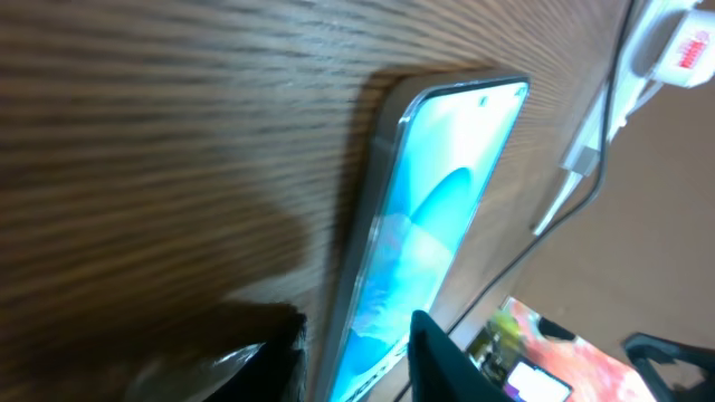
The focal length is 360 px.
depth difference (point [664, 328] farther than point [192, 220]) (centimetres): 65.1
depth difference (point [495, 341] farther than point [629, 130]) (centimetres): 162.6
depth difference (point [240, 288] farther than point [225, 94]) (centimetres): 2.3
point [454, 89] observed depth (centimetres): 8.1
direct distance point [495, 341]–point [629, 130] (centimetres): 195.9
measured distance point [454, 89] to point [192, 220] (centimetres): 6.0
